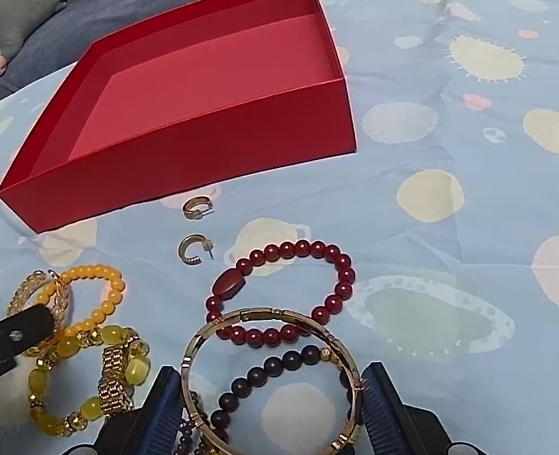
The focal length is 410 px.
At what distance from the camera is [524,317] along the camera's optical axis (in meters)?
0.150

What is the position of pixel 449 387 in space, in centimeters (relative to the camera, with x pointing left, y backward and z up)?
(-6.6, -14.2, -6.0)

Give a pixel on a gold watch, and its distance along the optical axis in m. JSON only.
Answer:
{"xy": [115, 379], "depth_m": 0.175}

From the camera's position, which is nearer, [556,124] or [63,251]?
[556,124]

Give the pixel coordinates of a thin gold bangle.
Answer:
(269, 323)

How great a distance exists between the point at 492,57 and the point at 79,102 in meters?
0.368

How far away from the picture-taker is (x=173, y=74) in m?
0.376

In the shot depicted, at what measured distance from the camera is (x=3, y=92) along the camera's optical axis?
0.956 m

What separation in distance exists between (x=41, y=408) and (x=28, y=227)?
164mm

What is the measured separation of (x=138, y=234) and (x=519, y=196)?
8.54 inches

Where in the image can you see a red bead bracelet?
[336,265]

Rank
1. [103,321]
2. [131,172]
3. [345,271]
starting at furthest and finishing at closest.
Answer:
[131,172]
[103,321]
[345,271]

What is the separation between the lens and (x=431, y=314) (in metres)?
0.163

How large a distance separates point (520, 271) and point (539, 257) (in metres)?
0.014

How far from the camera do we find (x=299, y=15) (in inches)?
15.35

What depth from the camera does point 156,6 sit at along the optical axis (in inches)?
33.39

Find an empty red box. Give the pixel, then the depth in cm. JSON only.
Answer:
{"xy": [202, 91], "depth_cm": 33.5}

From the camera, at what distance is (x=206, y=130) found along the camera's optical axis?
0.728ft

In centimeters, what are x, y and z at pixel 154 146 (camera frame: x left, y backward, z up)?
(7.1, -22.7, 4.7)

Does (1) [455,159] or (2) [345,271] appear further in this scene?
(1) [455,159]

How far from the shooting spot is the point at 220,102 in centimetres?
31.5
